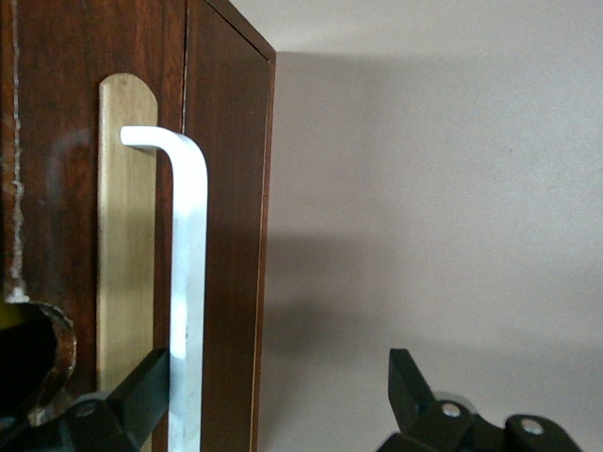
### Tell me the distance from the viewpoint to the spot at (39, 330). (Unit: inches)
5.2 inches

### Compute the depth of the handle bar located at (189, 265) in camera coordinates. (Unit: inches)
5.5 inches

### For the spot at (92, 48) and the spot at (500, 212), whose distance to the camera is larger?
the spot at (500, 212)

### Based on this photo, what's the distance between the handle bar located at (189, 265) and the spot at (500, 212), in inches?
8.0 inches

